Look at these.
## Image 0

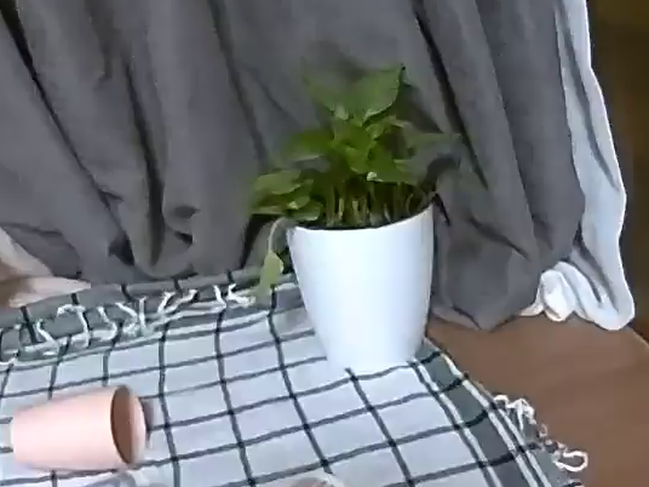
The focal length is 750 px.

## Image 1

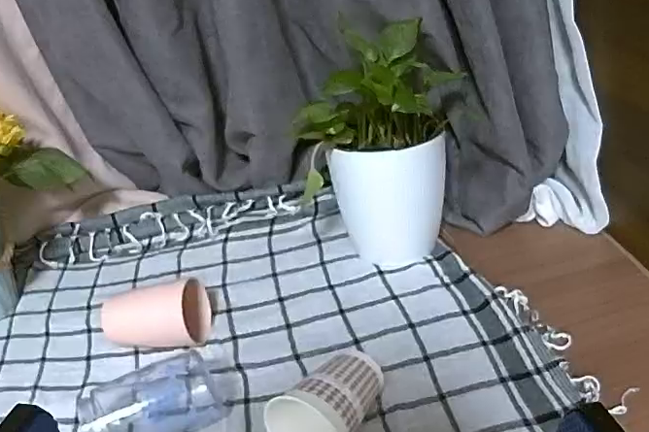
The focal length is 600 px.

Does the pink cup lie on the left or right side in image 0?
left

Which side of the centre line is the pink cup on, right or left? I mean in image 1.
left

